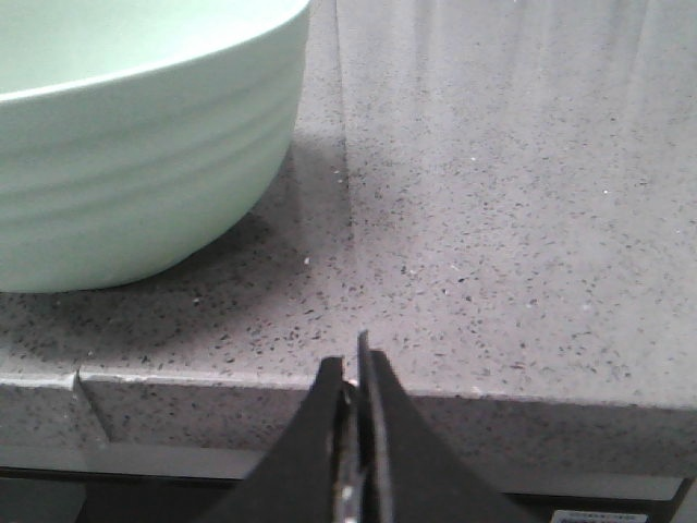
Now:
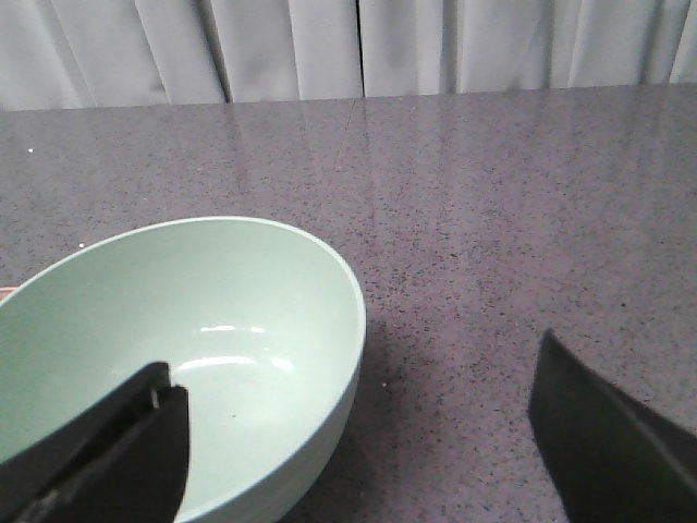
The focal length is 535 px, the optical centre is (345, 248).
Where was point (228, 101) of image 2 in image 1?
out of view
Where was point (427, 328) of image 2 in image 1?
[393, 141]
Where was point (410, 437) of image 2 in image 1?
[367, 217]
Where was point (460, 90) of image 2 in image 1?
out of view
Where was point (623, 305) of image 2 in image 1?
[612, 119]
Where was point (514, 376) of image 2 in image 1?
[490, 171]
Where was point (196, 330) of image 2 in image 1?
hidden
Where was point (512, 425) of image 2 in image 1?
[487, 206]
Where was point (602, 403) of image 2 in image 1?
on the gripper
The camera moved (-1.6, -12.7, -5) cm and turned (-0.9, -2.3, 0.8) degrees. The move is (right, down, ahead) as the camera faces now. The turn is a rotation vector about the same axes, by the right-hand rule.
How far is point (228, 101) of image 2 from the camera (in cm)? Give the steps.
Match in image 1: out of view, so can't triangulate
Estimated depth ≈ 76.1 cm
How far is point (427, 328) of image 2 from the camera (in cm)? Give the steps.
Match in image 1: (393, 141)
Lens distortion: small
Corrected for the turn = (393, 141) rotated by (0.9, 2.3, -0.8) degrees = (413, 131)
Disparity in y = 131 − 328 = -197 px
Pixels from centre = 131 − 248 = -117 px
Depth = (focal length × move down − pixels from centre × move ahead) ÷ disparity = (535 × (-12.7) − (-117) × (-5)) ÷ (-197) = (-6794.5 − 585) ÷ (-197) = -7379.5 ÷ (-197) = 37.5 cm
